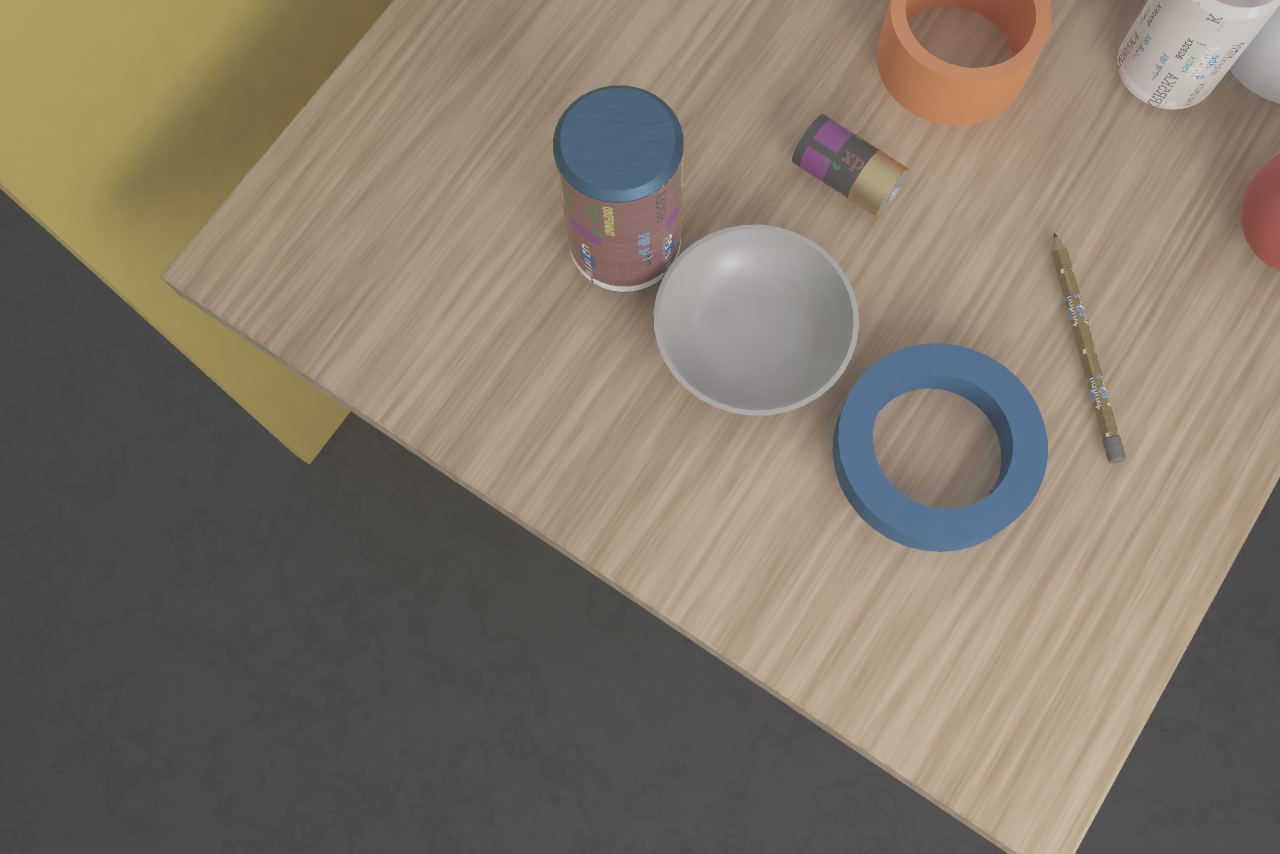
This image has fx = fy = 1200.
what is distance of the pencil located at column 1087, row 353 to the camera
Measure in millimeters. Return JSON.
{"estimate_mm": 684}

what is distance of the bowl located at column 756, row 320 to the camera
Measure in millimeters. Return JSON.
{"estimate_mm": 699}

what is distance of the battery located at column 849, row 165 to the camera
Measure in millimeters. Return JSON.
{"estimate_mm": 697}

